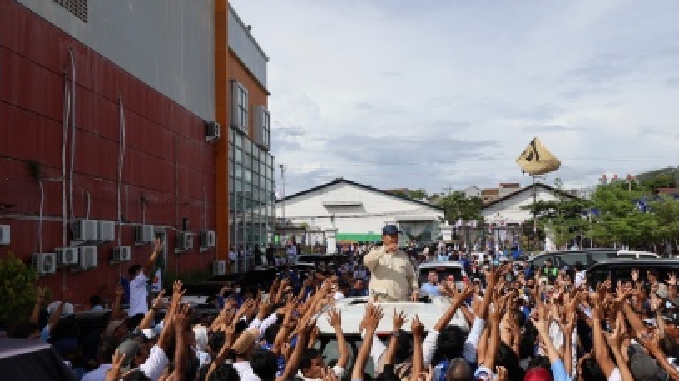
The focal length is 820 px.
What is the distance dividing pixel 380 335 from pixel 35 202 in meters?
10.1

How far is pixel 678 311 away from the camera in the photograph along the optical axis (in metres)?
9.93

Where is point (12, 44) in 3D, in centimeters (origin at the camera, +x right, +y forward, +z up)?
(-546, 1418, 247)

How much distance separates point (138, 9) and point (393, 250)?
14571mm

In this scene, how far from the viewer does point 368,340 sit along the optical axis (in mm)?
5130

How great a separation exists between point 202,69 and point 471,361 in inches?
948

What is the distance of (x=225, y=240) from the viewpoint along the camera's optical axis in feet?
103

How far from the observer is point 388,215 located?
72806 millimetres

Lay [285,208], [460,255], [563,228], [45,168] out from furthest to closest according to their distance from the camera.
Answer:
1. [285,208]
2. [563,228]
3. [460,255]
4. [45,168]

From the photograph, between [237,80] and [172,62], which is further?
[237,80]

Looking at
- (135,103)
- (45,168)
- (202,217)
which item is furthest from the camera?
(202,217)

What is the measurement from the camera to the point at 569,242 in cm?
5236

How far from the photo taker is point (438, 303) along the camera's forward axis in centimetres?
829

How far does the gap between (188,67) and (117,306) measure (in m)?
18.1

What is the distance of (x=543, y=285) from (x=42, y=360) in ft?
32.0

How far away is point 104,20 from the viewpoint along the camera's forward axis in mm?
18627

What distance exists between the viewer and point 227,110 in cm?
3125

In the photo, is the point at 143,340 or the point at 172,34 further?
the point at 172,34

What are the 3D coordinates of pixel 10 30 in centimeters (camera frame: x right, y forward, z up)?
(-547, 1412, 268)

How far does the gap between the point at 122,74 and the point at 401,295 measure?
1319 centimetres

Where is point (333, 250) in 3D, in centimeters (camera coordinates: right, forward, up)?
(-26, 4195, -303)

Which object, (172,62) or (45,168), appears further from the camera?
(172,62)

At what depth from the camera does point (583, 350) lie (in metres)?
8.38
